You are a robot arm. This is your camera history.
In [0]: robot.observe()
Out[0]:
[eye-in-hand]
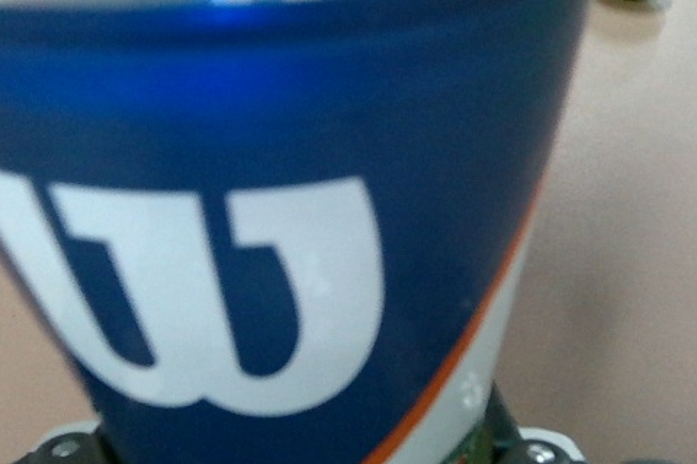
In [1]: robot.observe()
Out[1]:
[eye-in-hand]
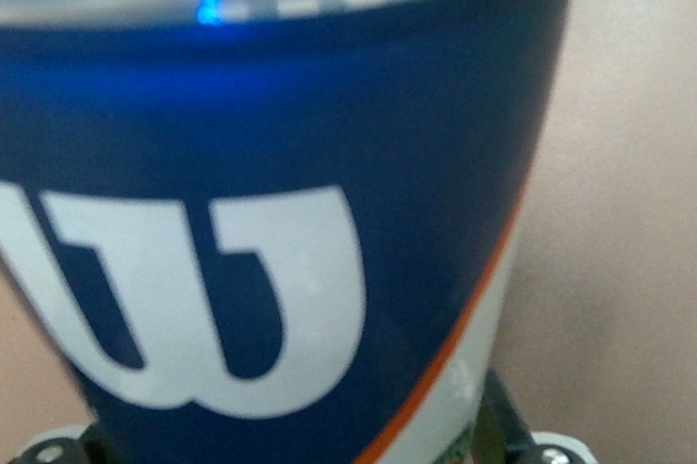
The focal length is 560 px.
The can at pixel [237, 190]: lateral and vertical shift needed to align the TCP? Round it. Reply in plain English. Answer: Getting the TCP in line with the can at pixel [237, 190] takes 1 centimeter to the left and 7 centimeters up.
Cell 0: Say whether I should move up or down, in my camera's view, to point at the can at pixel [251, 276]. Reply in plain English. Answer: In my own camera frame, to point at the can at pixel [251, 276] I have to go up.
